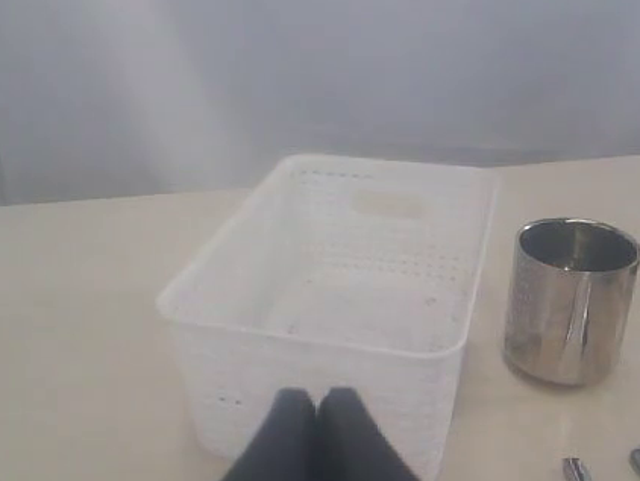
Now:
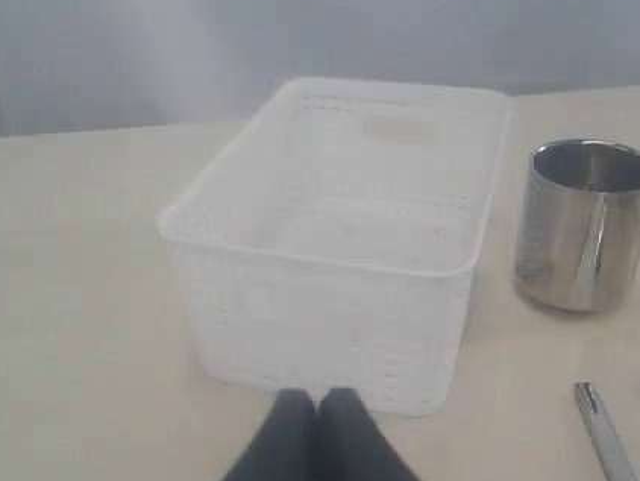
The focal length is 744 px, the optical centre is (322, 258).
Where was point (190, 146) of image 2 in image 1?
[189, 215]
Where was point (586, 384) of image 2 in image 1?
[574, 459]
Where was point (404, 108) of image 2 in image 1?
[396, 183]
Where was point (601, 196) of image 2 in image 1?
[585, 275]
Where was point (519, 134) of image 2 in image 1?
[508, 204]
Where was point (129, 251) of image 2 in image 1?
[128, 321]
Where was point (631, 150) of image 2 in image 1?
[613, 229]
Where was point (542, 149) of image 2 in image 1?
[527, 227]
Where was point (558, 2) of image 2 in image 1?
[545, 72]
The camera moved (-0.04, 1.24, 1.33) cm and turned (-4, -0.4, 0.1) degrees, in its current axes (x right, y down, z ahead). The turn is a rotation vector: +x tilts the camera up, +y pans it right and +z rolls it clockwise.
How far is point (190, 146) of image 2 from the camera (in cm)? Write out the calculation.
Same point in image 1: (189, 215)
Lens distortion: small
Corrected for the turn = (189, 215) rotated by (4, 0.4, -0.1) degrees = (193, 163)
Shift in y = 163 − 146 = 17 px
Pixels from centre = 163 − 258 = -95 px
Depth = (focal length × move down − pixels from centre × move ahead) ÷ shift = (744 × 1.24 − (-95) × 1.33) ÷ 17 = (922.56 − (-126.35)) ÷ 17 = 1048.91 ÷ 17 = 61.7 cm
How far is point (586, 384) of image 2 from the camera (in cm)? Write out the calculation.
Same point in image 1: (574, 459)
Lens distortion: small
Corrected for the turn = (574, 459) rotated by (4, 0.4, -0.1) degrees = (576, 404)
Shift in y = 404 − 384 = 20 px
Pixels from centre = 404 − 258 = 146 px
Depth = (focal length × move down − pixels from centre × move ahead) ÷ shift = (744 × 1.24 − 146 × 1.33) ÷ 20 = (922.56 − 194.18) ÷ 20 = 728.38 ÷ 20 = 36.4 cm
